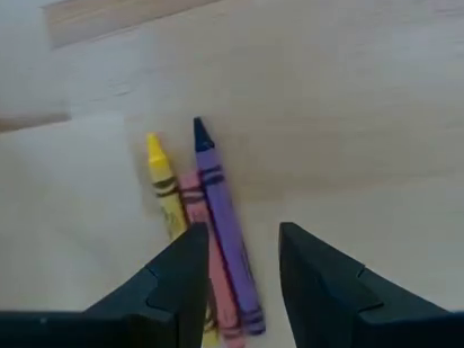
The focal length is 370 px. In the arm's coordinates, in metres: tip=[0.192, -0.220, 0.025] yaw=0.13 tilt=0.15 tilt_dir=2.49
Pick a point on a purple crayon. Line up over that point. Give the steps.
Purple crayon: at (228, 226)
Going straight down, the gripper lands at: (250, 200)
Error right in the image ≈ -0.008 m
Error up in the image ≈ -0.010 m
Image right, in the arm's axes = (cos(yaw), sin(yaw)) = (cos(0.13), sin(0.13)) = (0.992, 0.130)
Image up, in the arm's axes = (-sin(yaw), cos(yaw)) = (-0.130, 0.992)
Move = error right × image right + error up × image up = -0.008 × (0.992, 0.130) + (-0.010) × (-0.130, 0.992) = (-0.007, -0.011) m
New position = tip + move = (0.192, -0.220) + (-0.007, -0.011) = (0.185, -0.231) m
Distance to move = √((-0.007)² + (-0.011)²) = 0.013 m
Lined up to begin with (within 0.02 m)? 0.013 < 0.02, so yes
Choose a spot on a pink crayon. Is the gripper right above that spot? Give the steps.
Pink crayon: at (193, 195)
Going straight down, the gripper lands at: (250, 200)
Error right in the image ≈ -0.023 m
Error up in the image ≈ 0.003 m
Image right, in the arm's axes = (cos(yaw), sin(yaw)) = (cos(0.13), sin(0.13)) = (0.992, 0.130)
Image up, in the arm's axes = (-sin(yaw), cos(yaw)) = (-0.130, 0.992)
Move = error right × image right + error up × image up = -0.023 × (0.992, 0.130) + 0.003 × (-0.130, 0.992) = (-0.023, 0.000) m
New position = tip + move = (0.192, -0.220) + (-0.023, 0.000) = (0.169, -0.220) m
Distance to move = √((-0.023)² + 0.000²) = 0.023 m
Lined up (within 0.02 m)? 0.023 ≥ 0.02, so no
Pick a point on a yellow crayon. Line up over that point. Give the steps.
Yellow crayon: at (160, 168)
Going straight down, the gripper lands at: (250, 200)
Error right in the image ≈ -0.036 m
Error up in the image ≈ 0.014 m
Image right, in the arm's axes = (cos(yaw), sin(yaw)) = (cos(0.13), sin(0.13)) = (0.992, 0.130)
Image up, in the arm's axes = (-sin(yaw), cos(yaw)) = (-0.130, 0.992)
Move = error right × image right + error up × image up = -0.036 × (0.992, 0.130) + 0.014 × (-0.130, 0.992) = (-0.038, 0.009) m
New position = tip + move = (0.192, -0.220) + (-0.038, 0.009) = (0.154, -0.211) m
Distance to move = √((-0.038)² + 0.009²) = 0.039 m
Lined up to begin with (within 0.02 m)? 0.039 ≥ 0.02, so no
